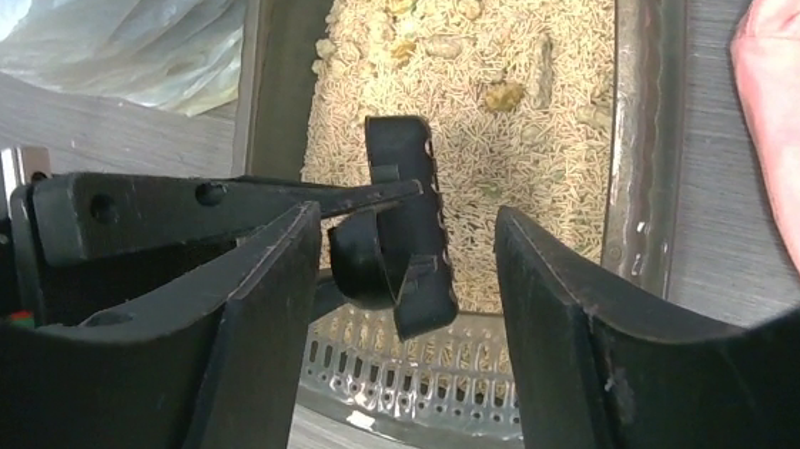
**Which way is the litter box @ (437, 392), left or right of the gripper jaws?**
right

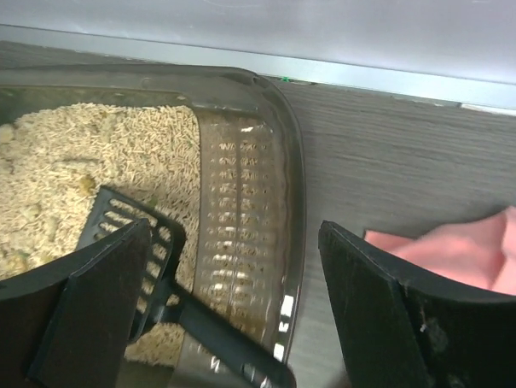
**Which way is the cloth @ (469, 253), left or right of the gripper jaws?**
right

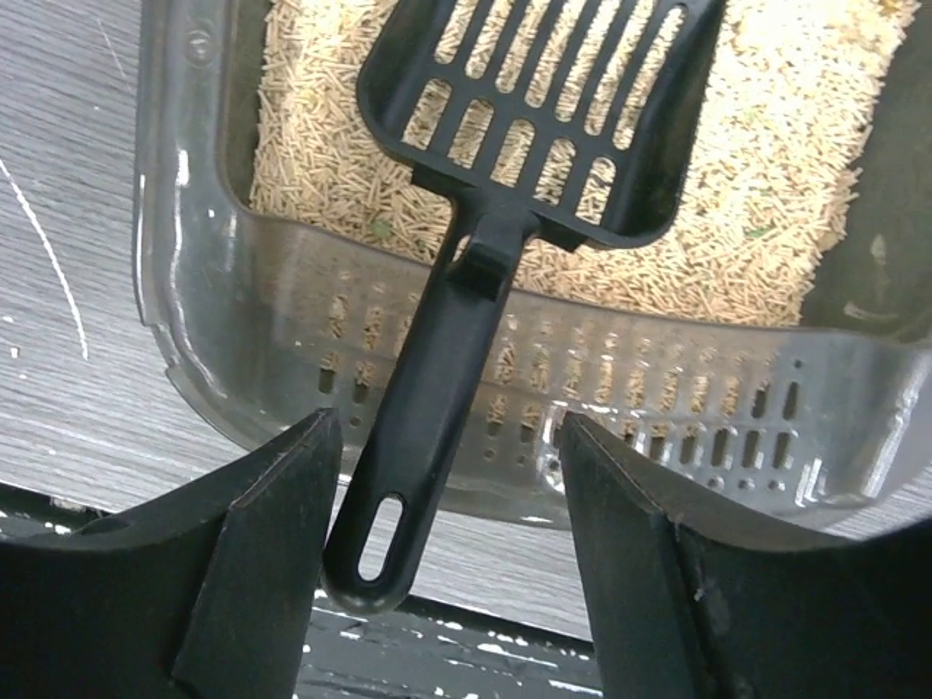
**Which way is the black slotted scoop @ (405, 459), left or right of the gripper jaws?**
left

